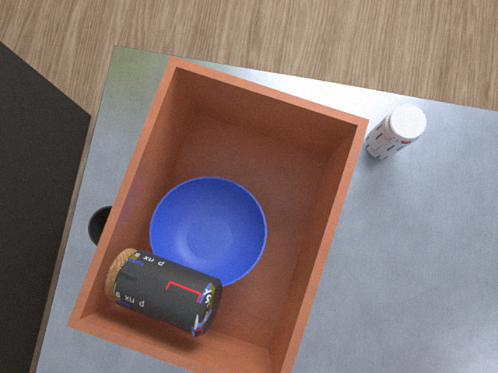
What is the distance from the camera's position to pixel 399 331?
30.52 inches

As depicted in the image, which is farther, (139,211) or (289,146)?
(289,146)

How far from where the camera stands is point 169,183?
0.81 m

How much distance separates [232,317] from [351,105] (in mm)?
463

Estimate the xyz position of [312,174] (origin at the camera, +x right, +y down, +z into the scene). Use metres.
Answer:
(0.121, -0.023, 0.813)

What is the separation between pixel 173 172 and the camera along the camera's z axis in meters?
0.81

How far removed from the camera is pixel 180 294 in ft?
1.85

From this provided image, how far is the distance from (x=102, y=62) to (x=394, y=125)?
1225mm

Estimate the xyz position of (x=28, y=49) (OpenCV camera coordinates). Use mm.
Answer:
(-812, -505, 1573)

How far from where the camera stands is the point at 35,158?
1.21 m

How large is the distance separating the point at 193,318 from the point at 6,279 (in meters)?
0.87

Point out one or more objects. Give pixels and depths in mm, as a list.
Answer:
- jar (164, 291): 568 mm

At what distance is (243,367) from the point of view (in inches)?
23.93

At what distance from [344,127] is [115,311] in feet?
1.49

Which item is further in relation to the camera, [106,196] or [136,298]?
[106,196]

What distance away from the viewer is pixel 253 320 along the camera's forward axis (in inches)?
30.56

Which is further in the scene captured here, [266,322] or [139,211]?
[266,322]

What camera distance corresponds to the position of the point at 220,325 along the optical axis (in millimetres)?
775
